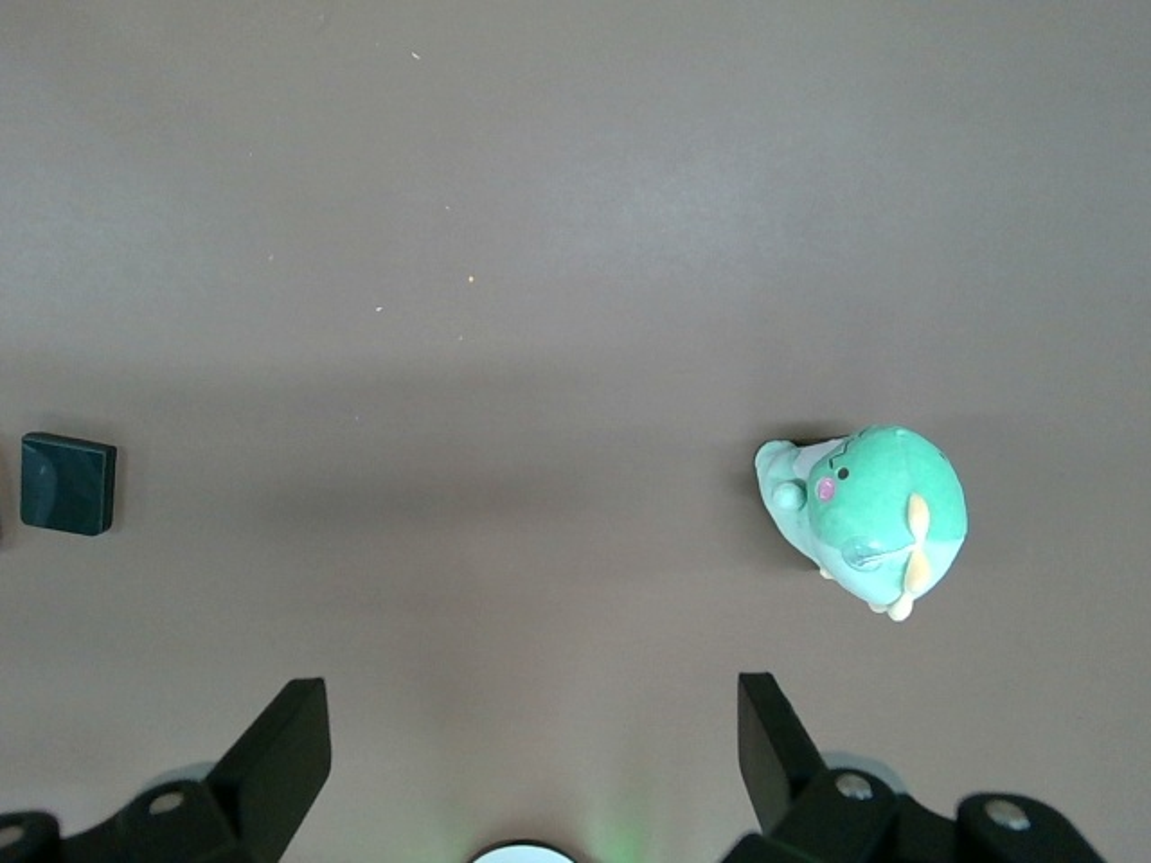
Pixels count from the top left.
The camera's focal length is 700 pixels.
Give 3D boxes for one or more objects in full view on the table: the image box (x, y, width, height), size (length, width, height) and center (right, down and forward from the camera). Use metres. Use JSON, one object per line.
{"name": "teal plush toy", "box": [755, 426, 213, 194], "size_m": [0.111, 0.093, 0.180], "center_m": [0.205, 0.042, 0.527]}

